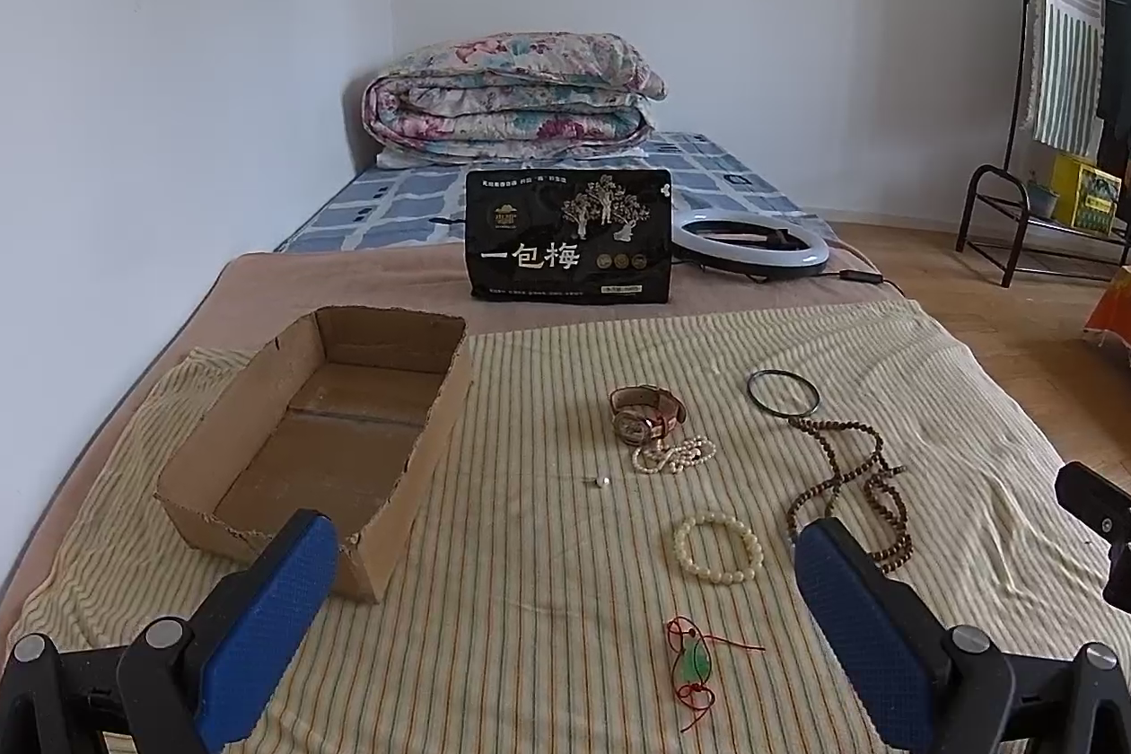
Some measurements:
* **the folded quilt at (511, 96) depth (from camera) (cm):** 123
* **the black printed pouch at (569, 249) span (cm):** 23
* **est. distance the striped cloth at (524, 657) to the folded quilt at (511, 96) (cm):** 125
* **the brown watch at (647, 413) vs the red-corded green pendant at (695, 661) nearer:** red-corded green pendant
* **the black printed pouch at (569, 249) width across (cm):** 15
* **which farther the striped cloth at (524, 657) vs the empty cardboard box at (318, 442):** empty cardboard box
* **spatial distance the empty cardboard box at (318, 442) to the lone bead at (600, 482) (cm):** 23
